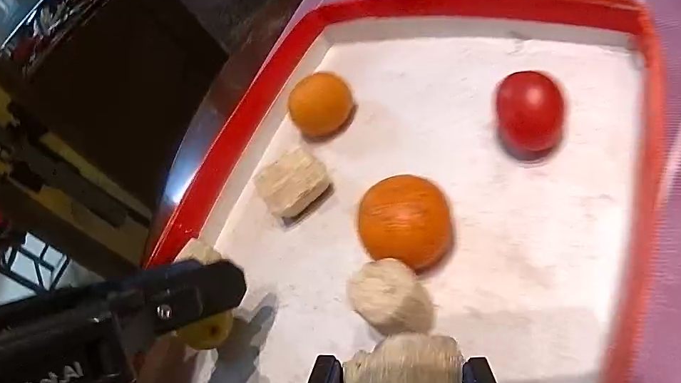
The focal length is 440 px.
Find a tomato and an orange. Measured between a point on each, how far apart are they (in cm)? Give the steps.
Tomato: pixel (529, 98), depth ≈ 15.7 cm
Orange: pixel (402, 215), depth ≈ 15.3 cm
Difference in the image plane ≈ 6.7 cm
Depth difference = 15.7 - 15.3 = 0.4 cm
Total distance = √(difference in the image plane² + depth difference²) = √(6.7² + 0.4²) = 6.7 cm
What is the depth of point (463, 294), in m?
0.160
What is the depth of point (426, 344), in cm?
11.9
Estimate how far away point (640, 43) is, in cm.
16.5
